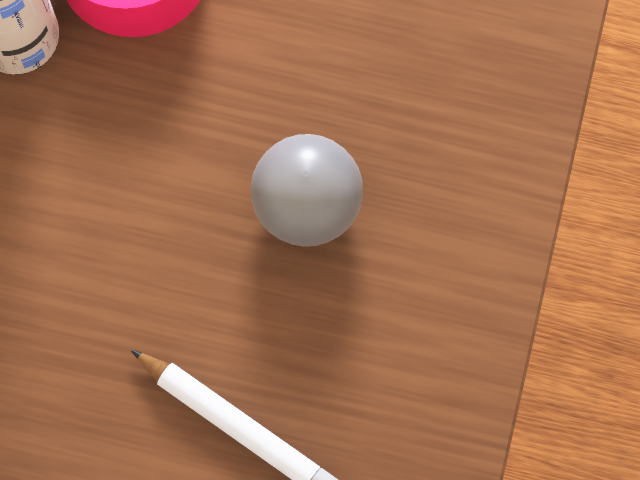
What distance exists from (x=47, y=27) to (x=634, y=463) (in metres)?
1.087

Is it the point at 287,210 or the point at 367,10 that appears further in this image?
the point at 367,10

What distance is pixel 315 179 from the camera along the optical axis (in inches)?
44.08

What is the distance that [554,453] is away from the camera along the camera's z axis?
81.42 inches

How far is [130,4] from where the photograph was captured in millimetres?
1168

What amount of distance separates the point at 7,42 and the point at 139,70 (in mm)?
94

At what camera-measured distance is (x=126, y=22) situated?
1.190 m

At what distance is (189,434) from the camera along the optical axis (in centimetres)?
114.9

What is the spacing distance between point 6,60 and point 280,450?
0.290 m

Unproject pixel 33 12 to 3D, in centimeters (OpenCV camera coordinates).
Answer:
(-16.7, -13.3, 113.4)

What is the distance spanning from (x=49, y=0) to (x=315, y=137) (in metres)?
0.184

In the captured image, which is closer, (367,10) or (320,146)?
(320,146)

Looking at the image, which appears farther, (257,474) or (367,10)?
(367,10)

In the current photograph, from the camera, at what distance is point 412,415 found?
1.151 m

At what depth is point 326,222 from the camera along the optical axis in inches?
44.39

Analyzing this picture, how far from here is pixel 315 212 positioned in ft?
3.682

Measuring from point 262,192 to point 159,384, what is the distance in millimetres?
129

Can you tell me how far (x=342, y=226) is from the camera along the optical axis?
1.138m

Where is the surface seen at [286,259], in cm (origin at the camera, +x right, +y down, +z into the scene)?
(-2.0, 1.2, 117.6)

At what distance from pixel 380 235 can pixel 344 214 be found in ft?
0.177

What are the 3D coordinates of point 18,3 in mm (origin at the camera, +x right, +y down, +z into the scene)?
(-172, -135, 1107)
